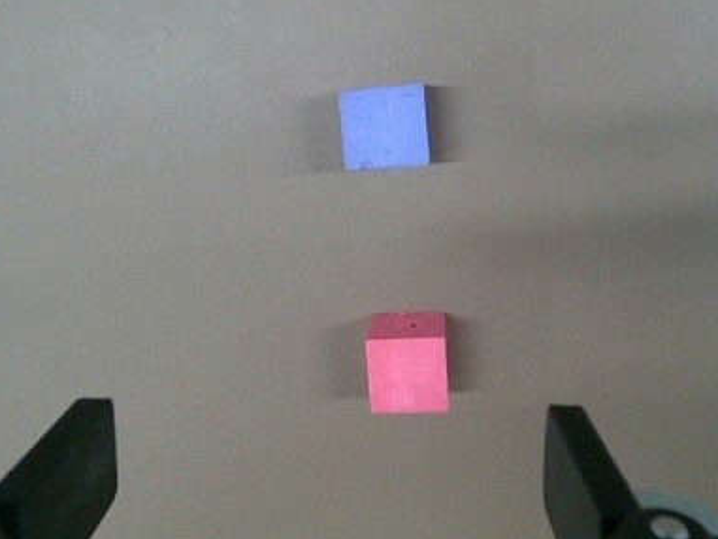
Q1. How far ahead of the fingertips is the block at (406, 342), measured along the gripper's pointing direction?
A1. 37.9 cm

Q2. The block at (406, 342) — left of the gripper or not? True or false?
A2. false

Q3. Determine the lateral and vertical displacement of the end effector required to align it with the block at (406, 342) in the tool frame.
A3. 3.1 cm right and 10.1 cm down

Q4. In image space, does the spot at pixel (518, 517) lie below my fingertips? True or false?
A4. true

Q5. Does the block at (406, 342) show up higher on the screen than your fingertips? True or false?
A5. true

